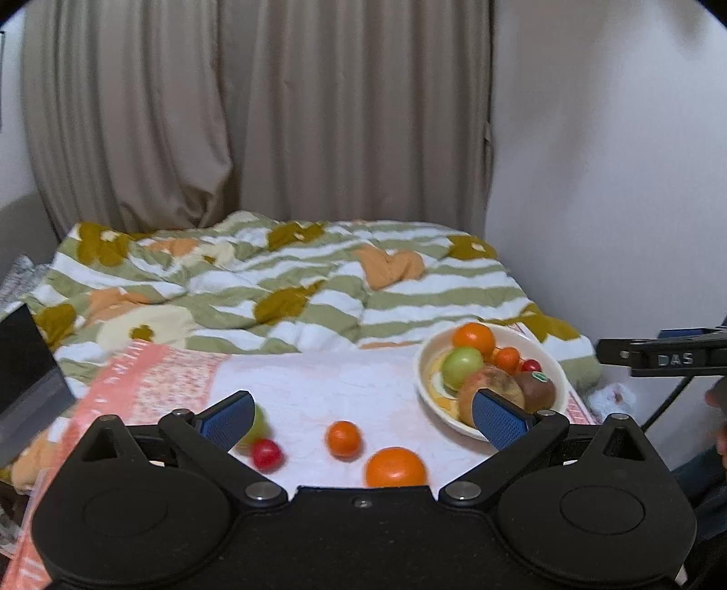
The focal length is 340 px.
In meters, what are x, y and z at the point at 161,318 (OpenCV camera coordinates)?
(-0.513, 0.005, 0.755)

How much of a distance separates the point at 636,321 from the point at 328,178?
127.5 centimetres

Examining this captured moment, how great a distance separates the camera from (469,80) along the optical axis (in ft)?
3.711

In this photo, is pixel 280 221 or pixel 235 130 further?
pixel 280 221

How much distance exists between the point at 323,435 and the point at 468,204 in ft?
4.494

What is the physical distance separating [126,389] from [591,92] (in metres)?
1.236

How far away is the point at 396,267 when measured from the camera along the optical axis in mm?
1008

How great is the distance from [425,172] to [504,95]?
520 millimetres

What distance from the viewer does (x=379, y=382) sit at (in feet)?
1.366

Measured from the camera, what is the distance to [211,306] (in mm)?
832

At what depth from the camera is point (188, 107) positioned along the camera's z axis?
0.992 metres

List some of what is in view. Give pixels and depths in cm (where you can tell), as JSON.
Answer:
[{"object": "green fruit", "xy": [257, 422]}, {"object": "red cherry tomato", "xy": [266, 454], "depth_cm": 30.4}, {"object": "pink-bordered cloth", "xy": [151, 376], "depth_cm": 39.8}, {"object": "striped quilt", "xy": [317, 289], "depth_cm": 88.5}]

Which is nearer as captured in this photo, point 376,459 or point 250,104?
point 376,459

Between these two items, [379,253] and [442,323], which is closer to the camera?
[442,323]

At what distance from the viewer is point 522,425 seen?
9.9 cm

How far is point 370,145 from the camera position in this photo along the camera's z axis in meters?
1.305

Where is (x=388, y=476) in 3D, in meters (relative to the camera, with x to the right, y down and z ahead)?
(0.021, 0.140, 0.272)

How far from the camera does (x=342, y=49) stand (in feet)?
3.391
